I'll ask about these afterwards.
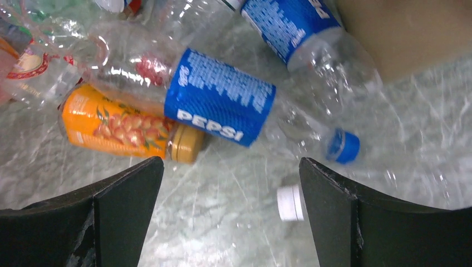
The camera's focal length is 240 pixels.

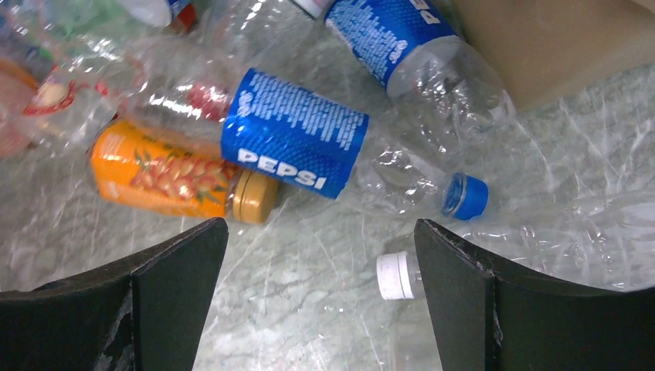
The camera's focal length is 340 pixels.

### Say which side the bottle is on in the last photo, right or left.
left

